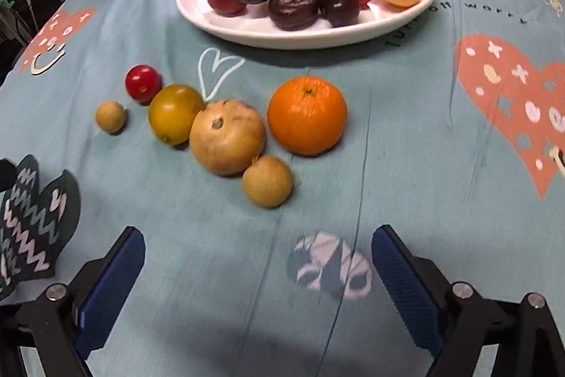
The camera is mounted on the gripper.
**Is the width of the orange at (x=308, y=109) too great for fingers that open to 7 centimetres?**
Nope

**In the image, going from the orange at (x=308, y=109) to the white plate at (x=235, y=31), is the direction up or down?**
Up

